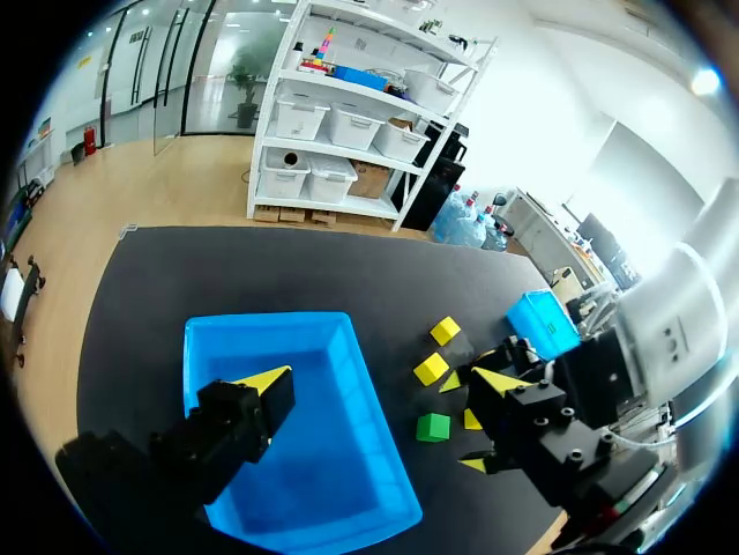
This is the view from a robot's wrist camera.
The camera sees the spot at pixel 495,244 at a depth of 180.6 cm.
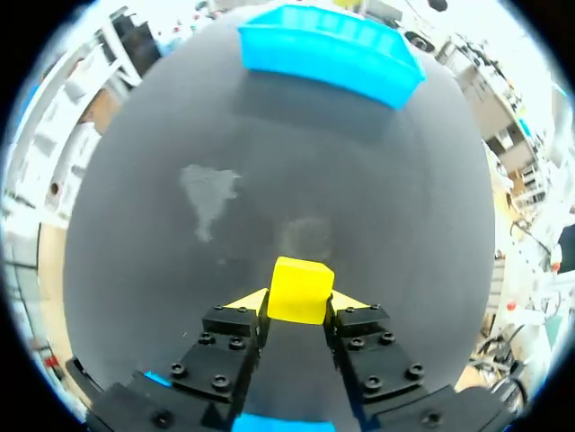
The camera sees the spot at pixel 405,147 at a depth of 19.1 cm.
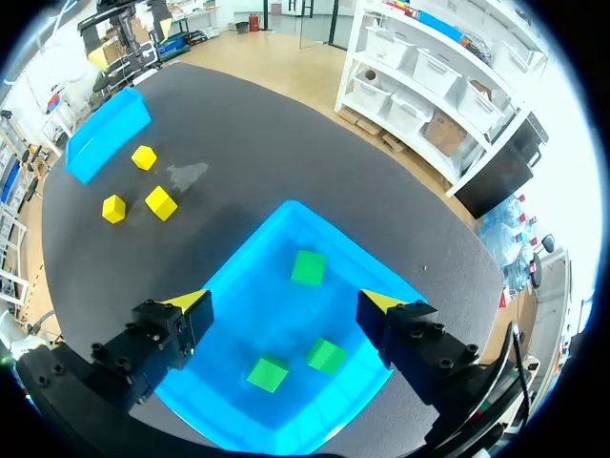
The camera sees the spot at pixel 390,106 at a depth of 116.1 cm.
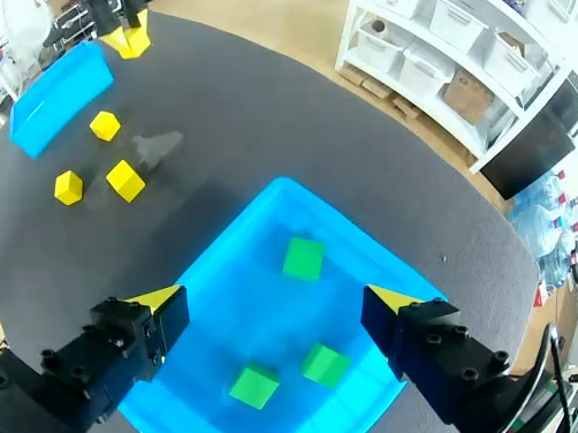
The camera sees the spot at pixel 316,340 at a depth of 19.9 cm.
